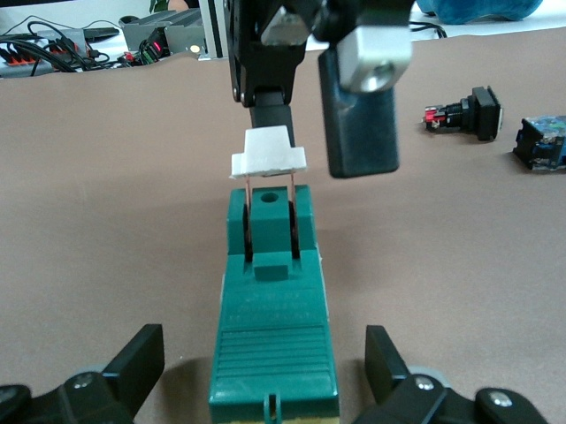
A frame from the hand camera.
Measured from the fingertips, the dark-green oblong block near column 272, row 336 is 1.7 in away.
